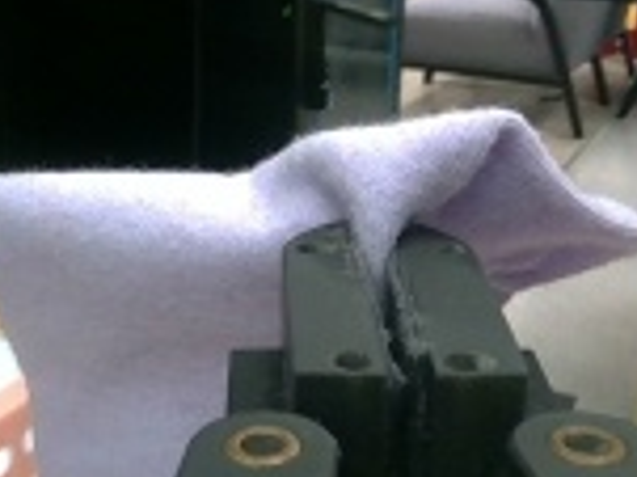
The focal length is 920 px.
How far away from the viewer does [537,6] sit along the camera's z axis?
3.07 metres

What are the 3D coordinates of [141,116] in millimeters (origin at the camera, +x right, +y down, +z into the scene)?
(-268, -184, 1385)

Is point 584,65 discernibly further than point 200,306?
Yes

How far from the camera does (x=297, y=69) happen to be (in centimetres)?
145.9

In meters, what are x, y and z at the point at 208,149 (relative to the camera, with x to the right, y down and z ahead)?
(-0.166, -0.133, 1.384)

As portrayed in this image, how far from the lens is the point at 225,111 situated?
4.554 ft

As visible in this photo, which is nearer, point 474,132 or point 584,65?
point 474,132

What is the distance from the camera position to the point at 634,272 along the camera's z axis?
212.4 centimetres

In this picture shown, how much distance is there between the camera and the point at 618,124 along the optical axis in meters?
3.27

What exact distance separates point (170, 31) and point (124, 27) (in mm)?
78

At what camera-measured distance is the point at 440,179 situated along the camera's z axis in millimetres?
118

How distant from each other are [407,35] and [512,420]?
321.6 cm

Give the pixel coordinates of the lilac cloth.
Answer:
[145,301]

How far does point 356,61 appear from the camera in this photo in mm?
1700

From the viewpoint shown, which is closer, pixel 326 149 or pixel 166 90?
pixel 326 149

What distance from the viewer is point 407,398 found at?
84 millimetres

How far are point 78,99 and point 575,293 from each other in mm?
1158
